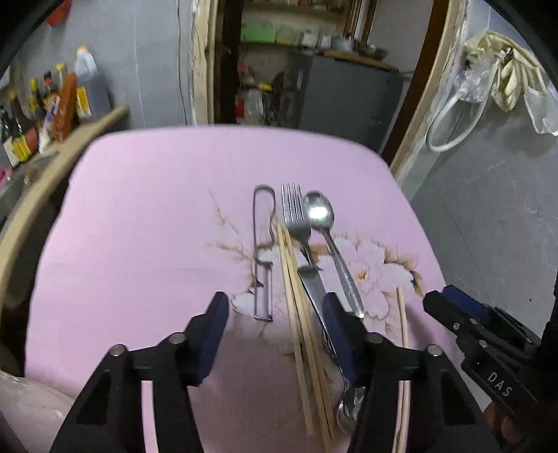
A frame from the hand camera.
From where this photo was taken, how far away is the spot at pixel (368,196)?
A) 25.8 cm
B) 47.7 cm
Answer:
A
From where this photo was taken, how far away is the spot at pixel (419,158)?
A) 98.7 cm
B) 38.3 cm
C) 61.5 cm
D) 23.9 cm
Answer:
C
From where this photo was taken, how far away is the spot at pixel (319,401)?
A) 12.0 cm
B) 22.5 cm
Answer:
A
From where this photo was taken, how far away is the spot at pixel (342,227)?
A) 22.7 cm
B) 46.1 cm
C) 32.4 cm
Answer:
A
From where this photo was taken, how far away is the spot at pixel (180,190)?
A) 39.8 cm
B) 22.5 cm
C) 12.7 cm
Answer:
B
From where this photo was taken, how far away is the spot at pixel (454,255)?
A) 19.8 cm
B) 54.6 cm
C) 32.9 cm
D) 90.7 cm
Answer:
B
